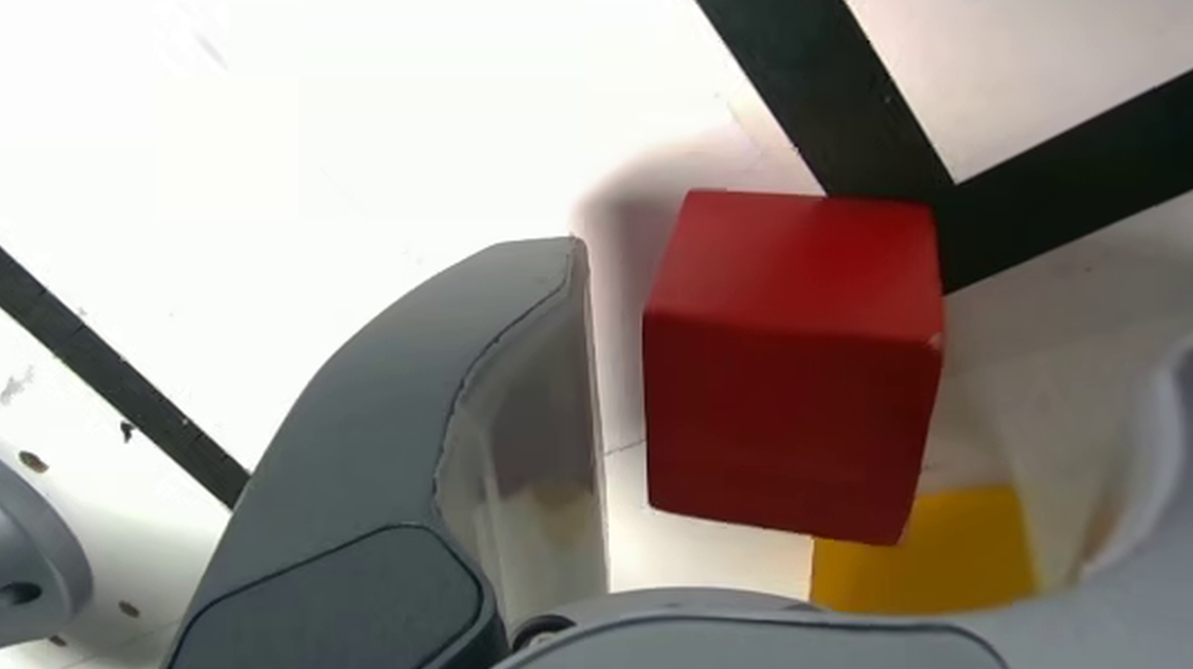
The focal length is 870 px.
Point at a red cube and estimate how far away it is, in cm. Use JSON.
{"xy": [794, 320], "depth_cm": 11.8}
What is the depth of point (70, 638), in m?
0.329
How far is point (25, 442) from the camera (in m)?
0.257
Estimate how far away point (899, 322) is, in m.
0.115
